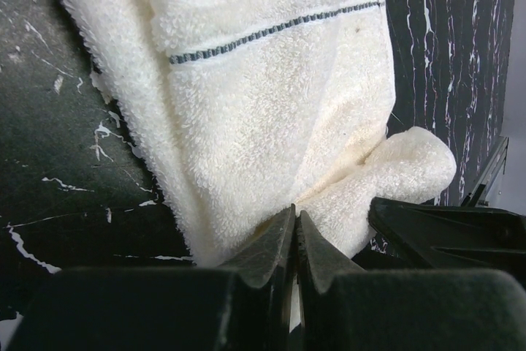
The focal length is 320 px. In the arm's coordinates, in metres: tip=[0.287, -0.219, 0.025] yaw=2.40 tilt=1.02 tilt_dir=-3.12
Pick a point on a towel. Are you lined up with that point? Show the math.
Towel: at (248, 82)
Where the gripper would land if lowered vertically: (270, 211)
Gap right in the image ≈ -0.026 m
Gap up in the image ≈ 0.061 m
Image right, in the arm's axes = (cos(yaw), sin(yaw)) = (cos(2.40), sin(2.40)) = (-0.737, 0.675)
Image up, in the arm's axes = (-sin(yaw), cos(yaw)) = (-0.675, -0.737)
Move = gap right × image right + gap up × image up = -0.026 × (-0.737, 0.675) + 0.061 × (-0.675, -0.737) = (-0.022, -0.063) m
New position = tip + move = (0.287, -0.219) + (-0.022, -0.063) = (0.265, -0.282) m
Distance to move = √((-0.022)² + (-0.063)²) = 0.067 m
Lined up (within 0.02 m)? 0.067 ≥ 0.02, so no
